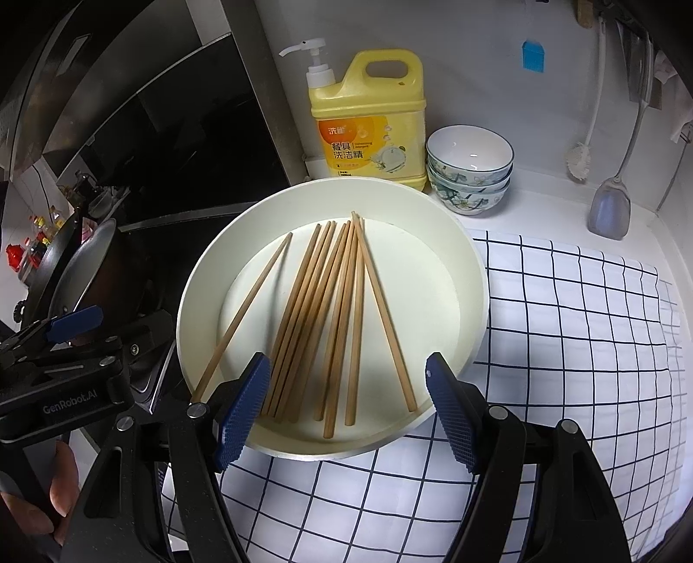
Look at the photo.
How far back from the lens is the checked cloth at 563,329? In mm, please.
228

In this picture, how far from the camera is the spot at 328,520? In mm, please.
176

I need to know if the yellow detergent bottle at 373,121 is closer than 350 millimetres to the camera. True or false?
True

